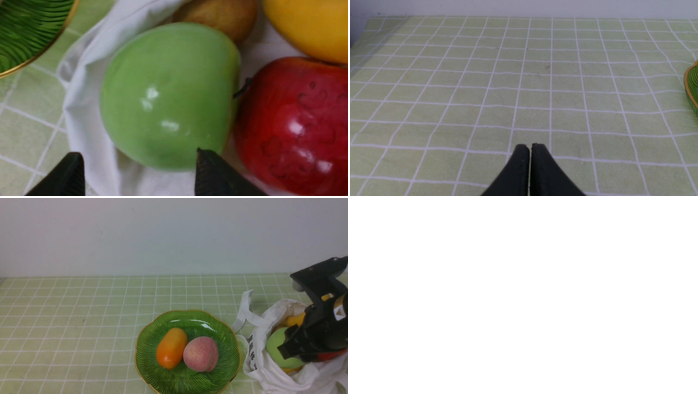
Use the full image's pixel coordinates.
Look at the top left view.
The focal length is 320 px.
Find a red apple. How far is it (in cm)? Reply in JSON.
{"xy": [292, 123], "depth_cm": 16.6}
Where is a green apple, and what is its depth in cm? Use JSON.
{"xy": [168, 96], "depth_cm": 15.3}
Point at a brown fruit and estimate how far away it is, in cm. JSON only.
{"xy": [217, 11], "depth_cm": 20.3}
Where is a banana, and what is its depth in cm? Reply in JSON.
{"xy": [302, 18], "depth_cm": 18.4}
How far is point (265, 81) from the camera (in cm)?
18.9
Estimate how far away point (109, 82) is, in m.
0.172
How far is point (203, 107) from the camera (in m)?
0.153
